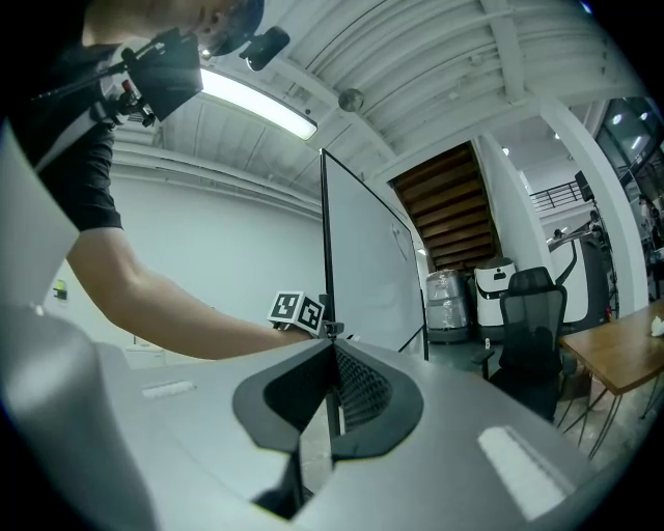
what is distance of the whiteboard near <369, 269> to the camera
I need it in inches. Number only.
24.2
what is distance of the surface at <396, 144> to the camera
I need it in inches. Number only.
61.4
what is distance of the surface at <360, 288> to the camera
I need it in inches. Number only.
21.0
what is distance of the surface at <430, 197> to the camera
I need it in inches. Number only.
81.8
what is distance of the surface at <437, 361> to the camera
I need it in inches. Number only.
54.4
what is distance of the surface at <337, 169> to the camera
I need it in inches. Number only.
23.8
